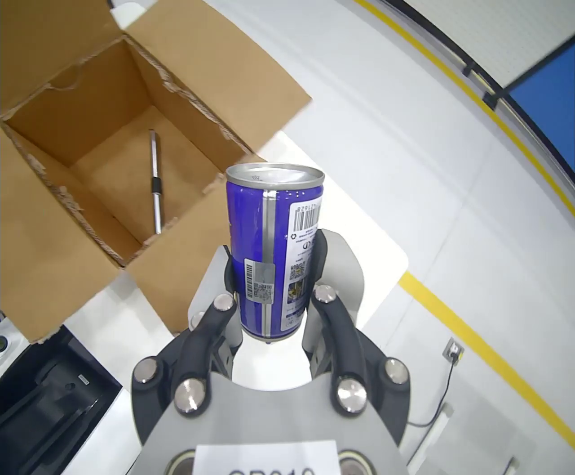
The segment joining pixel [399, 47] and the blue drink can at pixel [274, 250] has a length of 229 cm.
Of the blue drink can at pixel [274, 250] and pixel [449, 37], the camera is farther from pixel [449, 37].
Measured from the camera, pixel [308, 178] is 9 cm away.
